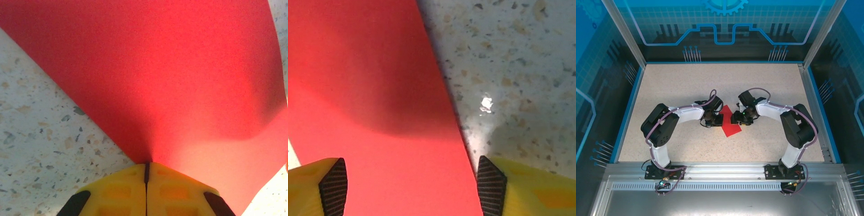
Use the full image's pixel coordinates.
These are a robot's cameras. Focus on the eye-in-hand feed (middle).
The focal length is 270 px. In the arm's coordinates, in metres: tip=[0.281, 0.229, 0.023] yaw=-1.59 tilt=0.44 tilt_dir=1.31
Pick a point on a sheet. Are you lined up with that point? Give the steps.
Sheet: pixel (345, 39)
Where the gripper would land: (429, 145)
Offset right in the picture: about -0.035 m
Offset up in the picture: about 0.039 m
Picture right, in the arm's axes = (cos(yaw), sin(yaw)) = (cos(-1.59), sin(-1.59)) = (-0.019, -1.000)
Picture up, in the arm's axes = (-sin(yaw), cos(yaw)) = (1.000, -0.019)
Move = offset right * picture right + offset up * picture up = -0.035 * (-0.019, -1.000) + 0.039 * (1.000, -0.019) = (0.040, 0.034) m
Goal = tip + move = (0.281, 0.229) + (0.040, 0.034) = (0.321, 0.263) m
Distance to move = sqrt(0.040^2 + 0.034^2) = 0.052 m
Lined up (within 0.02 m)? 0.052 >= 0.02, so no
